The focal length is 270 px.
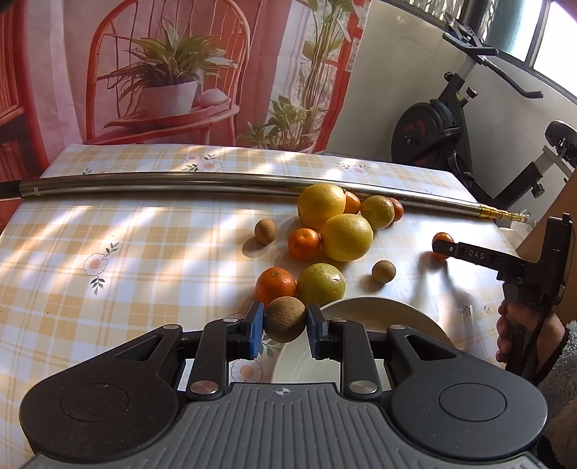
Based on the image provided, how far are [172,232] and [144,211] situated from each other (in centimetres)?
5.6

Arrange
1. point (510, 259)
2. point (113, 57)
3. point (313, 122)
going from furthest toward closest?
1. point (313, 122)
2. point (113, 57)
3. point (510, 259)

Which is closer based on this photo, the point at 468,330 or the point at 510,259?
the point at 510,259

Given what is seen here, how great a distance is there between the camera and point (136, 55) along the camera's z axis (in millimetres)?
391

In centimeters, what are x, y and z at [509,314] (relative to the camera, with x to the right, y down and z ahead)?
(25.2, 7.8, 21.4)

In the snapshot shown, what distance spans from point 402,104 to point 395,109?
0.185 ft

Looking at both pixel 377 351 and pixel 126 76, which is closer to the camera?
pixel 377 351

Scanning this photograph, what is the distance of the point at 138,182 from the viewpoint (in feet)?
1.034

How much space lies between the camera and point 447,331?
26.7 centimetres

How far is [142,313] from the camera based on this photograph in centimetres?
22.2

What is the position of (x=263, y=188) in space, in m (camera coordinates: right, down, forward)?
(-0.027, -0.074, 0.353)

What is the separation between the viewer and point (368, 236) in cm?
28.5

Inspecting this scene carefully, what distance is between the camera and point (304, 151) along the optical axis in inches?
39.60

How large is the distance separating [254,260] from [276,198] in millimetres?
113

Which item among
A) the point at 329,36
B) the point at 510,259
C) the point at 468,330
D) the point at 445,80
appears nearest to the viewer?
the point at 510,259

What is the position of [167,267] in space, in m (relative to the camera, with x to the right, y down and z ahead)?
(-0.120, 0.024, 0.261)

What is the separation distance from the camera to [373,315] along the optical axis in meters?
0.249

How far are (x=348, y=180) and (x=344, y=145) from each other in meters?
1.150

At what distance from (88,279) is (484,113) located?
5.173 ft

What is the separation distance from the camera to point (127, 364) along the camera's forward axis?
63 mm

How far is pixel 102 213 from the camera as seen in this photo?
0.291m

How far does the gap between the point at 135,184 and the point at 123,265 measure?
124 mm

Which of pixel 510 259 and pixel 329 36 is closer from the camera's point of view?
pixel 510 259
